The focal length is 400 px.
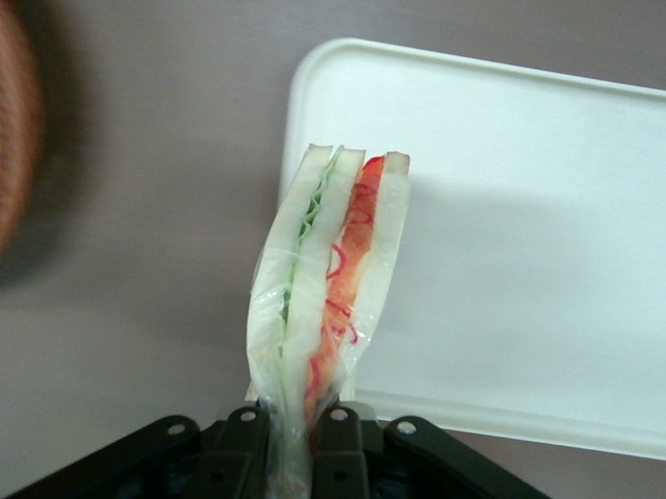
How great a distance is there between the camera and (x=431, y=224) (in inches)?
10.96

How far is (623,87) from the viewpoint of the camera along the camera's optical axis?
9.47 inches

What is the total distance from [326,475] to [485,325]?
24.6 cm

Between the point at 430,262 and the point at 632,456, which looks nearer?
the point at 430,262

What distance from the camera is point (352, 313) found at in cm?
15.2

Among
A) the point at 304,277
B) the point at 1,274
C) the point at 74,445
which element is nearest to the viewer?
the point at 304,277

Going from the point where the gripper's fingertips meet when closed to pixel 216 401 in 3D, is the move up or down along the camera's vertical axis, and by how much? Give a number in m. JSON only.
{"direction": "down", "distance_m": 0.071}

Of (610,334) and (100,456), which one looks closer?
(100,456)

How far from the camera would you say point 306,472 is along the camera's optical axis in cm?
12.6

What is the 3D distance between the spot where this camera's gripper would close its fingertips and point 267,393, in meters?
0.037

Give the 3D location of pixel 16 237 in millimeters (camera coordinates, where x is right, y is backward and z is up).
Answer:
(-230, -289, 13)

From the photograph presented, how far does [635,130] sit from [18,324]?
464 mm

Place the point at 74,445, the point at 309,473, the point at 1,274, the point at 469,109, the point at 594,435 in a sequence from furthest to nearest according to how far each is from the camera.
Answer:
1. the point at 74,445
2. the point at 594,435
3. the point at 1,274
4. the point at 469,109
5. the point at 309,473

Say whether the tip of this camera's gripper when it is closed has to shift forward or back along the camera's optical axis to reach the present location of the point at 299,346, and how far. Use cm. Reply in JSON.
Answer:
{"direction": "back", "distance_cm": 2.0}

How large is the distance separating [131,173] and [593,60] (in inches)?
11.84

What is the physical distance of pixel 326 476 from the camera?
3.36 inches

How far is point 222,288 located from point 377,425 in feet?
0.679

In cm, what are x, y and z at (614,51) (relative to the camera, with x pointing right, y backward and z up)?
(16.6, -23.9, 12.1)

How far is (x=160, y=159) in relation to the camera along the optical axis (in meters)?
0.269

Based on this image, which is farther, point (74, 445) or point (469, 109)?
point (74, 445)

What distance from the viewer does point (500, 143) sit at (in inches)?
10.19

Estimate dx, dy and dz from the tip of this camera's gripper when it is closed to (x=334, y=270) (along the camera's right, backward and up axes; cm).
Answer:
(1.2, 0.5, 4.6)

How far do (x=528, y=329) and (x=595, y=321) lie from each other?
49 millimetres

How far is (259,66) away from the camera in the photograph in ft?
0.816

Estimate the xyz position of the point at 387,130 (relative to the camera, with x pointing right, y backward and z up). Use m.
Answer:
(0.033, -0.259, 0.080)

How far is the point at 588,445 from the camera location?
338 millimetres

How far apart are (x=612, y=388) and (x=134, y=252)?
382 mm
